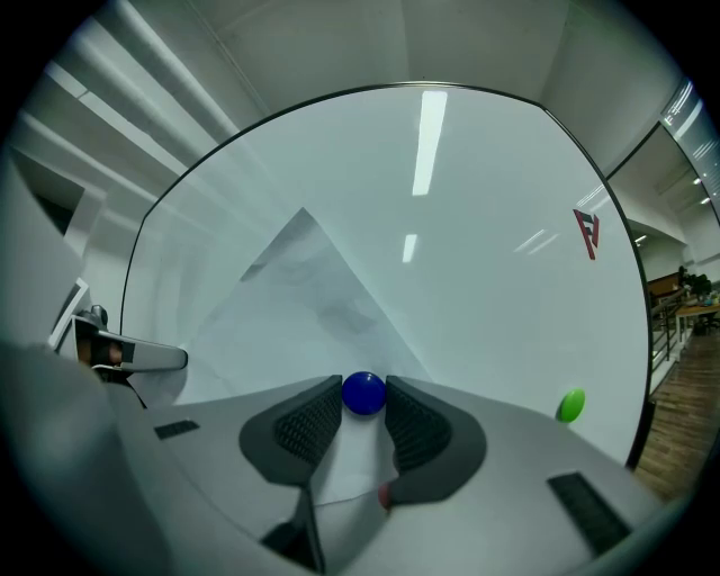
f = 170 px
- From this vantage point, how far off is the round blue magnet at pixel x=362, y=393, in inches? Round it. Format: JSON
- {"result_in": 4}
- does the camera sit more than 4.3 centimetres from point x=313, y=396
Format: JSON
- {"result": true}
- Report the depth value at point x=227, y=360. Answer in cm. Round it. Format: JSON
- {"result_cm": 13}
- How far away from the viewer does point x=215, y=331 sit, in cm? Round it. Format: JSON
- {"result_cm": 14}
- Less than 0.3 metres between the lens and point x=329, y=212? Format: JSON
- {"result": true}
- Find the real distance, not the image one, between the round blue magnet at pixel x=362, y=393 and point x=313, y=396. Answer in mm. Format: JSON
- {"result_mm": 43}
